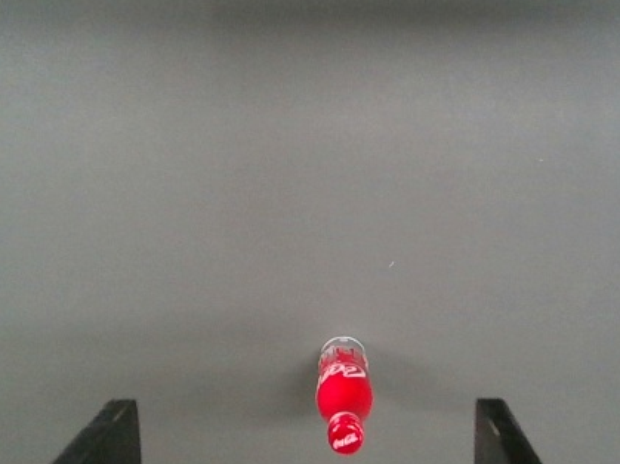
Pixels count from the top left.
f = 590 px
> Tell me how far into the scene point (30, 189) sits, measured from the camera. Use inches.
25.1 inches.
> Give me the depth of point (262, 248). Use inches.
25.0 inches.
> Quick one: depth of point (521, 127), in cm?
60.3 centimetres.
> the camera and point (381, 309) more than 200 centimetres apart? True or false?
False.
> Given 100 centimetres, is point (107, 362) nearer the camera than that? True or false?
True.
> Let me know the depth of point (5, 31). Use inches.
24.2 inches.
